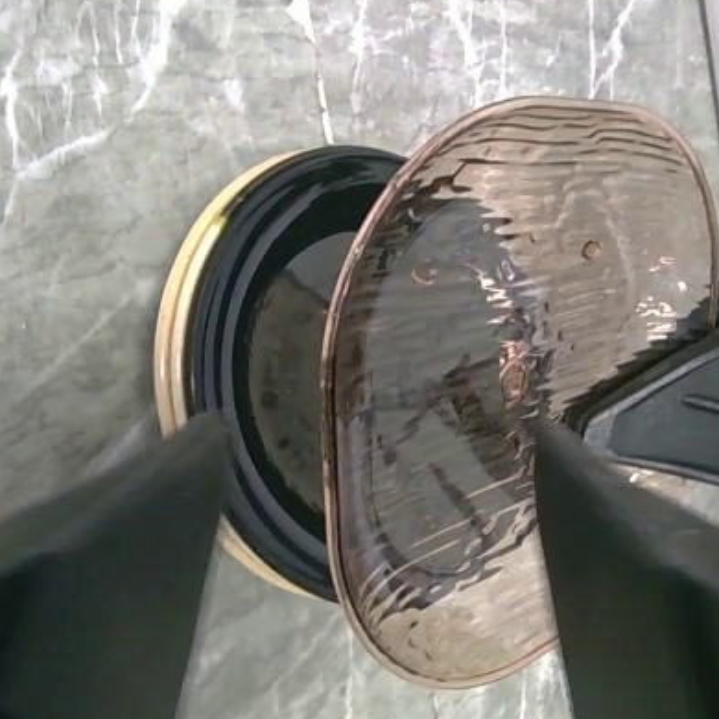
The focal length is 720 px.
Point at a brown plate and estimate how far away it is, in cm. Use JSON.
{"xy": [541, 242], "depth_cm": 17.9}
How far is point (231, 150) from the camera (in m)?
0.238
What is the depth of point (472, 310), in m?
0.171
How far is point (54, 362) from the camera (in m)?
0.195
